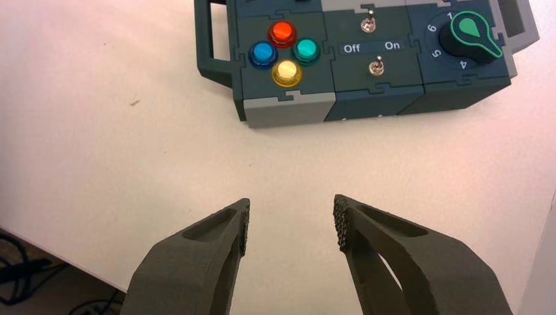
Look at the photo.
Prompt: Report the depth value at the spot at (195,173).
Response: 36.6 centimetres

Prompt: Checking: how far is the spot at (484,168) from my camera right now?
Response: 37.4 centimetres

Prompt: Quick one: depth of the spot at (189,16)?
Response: 40.7 centimetres

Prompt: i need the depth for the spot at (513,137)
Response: 38.2 centimetres

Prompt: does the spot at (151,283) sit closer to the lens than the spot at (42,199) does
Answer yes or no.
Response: yes

